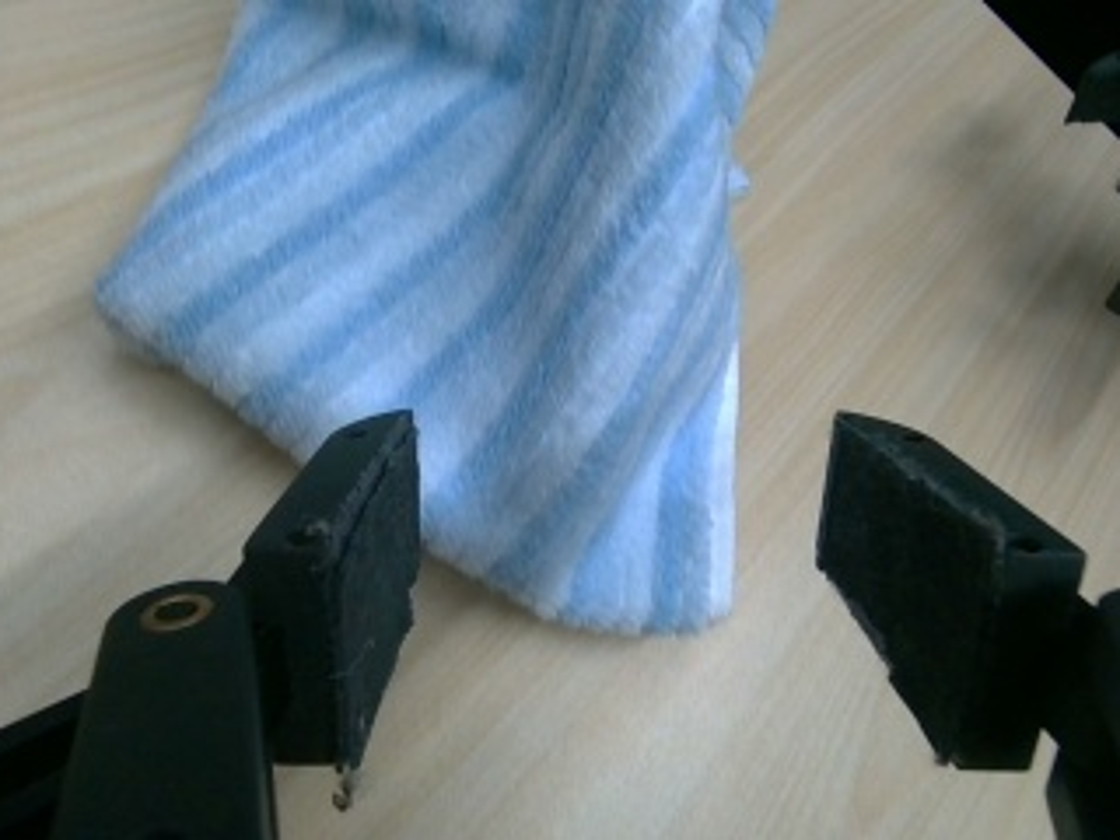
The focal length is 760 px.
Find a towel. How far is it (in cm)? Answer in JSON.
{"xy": [428, 243], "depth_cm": 15.6}
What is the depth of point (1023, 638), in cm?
7.0
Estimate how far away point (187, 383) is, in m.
0.157
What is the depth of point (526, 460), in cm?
14.3
